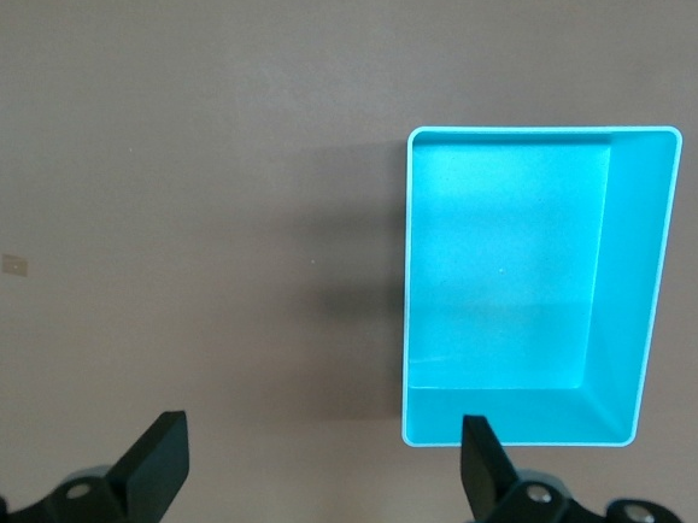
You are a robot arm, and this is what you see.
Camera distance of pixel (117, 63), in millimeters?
495 millimeters
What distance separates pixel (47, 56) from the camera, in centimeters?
49.6 centimeters
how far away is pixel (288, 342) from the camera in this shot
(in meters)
0.565 meters
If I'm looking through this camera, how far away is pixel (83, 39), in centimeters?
49.0 centimeters
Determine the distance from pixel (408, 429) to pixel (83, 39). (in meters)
0.535 meters
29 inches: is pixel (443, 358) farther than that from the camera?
no
